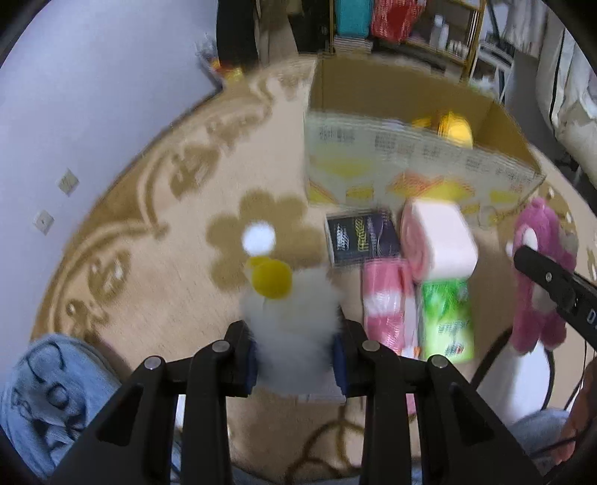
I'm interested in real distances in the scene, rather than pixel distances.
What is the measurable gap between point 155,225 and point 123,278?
0.255 ft

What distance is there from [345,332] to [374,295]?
103 millimetres

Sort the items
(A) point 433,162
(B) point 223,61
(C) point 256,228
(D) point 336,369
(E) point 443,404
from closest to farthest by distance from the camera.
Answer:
1. (E) point 443,404
2. (D) point 336,369
3. (A) point 433,162
4. (C) point 256,228
5. (B) point 223,61

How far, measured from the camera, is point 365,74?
20.5cm

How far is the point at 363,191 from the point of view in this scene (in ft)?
0.667

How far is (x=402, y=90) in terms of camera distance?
0.212 meters

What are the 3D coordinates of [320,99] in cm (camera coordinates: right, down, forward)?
(3.1, -17.9, 24.4)

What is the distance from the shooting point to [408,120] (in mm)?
250

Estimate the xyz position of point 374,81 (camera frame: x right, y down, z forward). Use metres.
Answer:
(0.094, -0.192, 0.212)

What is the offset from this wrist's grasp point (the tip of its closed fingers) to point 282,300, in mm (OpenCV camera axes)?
(-5, -13, -45)

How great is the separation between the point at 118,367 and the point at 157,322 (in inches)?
3.17

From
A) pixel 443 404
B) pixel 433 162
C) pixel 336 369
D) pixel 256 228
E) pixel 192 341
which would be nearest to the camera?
pixel 443 404

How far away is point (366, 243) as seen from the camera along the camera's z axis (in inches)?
7.61

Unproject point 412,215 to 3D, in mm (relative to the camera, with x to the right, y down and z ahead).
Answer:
(104, -25, 185)

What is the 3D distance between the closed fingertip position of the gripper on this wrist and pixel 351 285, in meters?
0.085

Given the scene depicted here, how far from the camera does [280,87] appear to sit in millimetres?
376

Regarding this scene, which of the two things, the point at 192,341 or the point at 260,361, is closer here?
the point at 260,361

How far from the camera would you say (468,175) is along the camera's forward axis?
5.86 inches

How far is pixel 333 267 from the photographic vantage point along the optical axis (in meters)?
0.205

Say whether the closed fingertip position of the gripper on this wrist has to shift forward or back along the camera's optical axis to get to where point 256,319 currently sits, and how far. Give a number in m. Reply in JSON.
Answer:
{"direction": "back", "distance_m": 0.046}

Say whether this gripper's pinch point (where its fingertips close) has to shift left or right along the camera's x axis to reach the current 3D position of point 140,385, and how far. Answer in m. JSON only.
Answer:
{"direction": "left", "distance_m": 0.048}

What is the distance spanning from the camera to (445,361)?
0.060 m

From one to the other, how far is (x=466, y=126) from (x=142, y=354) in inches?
17.46

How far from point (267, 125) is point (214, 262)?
216 millimetres

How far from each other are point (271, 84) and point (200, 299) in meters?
0.430

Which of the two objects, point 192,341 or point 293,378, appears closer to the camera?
point 293,378

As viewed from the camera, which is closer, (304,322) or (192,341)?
(304,322)
